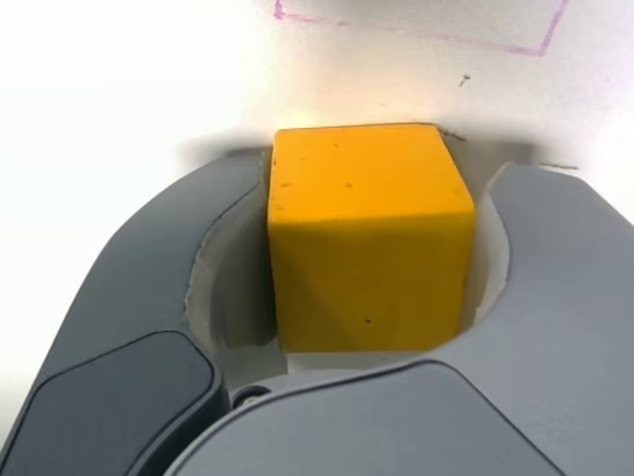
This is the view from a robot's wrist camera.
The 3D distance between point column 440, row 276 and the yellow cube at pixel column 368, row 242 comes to 1.7 cm.
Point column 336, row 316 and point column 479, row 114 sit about 6.3 cm from each other.
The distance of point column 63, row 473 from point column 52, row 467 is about 0.2 cm.
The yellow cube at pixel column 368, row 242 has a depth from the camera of 10.5 cm.
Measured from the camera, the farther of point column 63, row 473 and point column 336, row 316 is point column 336, row 316.
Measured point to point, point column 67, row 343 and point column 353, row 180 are 6.4 cm apart.
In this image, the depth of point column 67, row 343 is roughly 7.7 cm.
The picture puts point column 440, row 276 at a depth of 10.9 cm.
